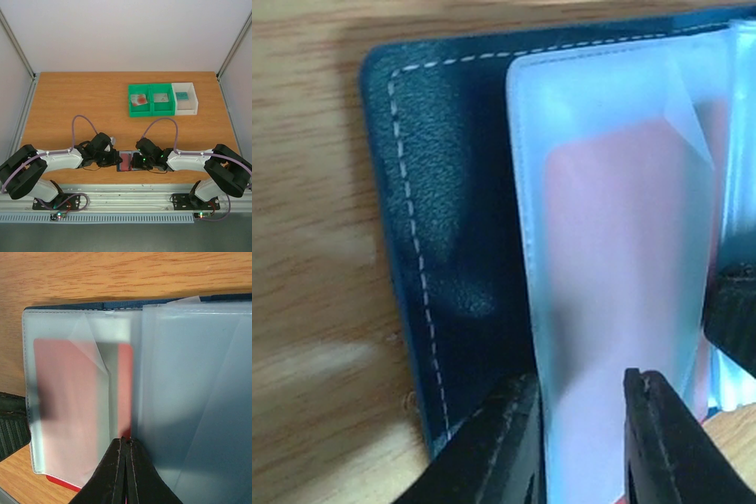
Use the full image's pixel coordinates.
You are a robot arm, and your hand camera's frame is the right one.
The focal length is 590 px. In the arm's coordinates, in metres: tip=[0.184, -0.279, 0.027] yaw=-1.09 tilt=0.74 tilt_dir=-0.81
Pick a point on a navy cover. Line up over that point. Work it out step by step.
Navy cover: pixel (426, 215)
Spot straight below the gripper: (553, 382)
Error right in the image ~ -0.017 m
Error up in the image ~ 0.032 m
Image right, in the arm's axes = (cos(yaw), sin(yaw)) = (cos(-1.09), sin(-1.09)) = (0.462, -0.887)
Image up, in the arm's axes = (-sin(yaw), cos(yaw)) = (0.887, 0.462)
Move = error right * image right + error up * image up = -0.017 * (0.462, -0.887) + 0.032 * (0.887, 0.462) = (0.021, 0.030) m
New position = tip + move = (0.184, -0.279) + (0.021, 0.030) = (0.205, -0.249) m
Distance to move = sqrt(0.021**2 + 0.030**2) = 0.037 m
Lined up to begin with (within 0.02 m)? 0.037 >= 0.02, so no
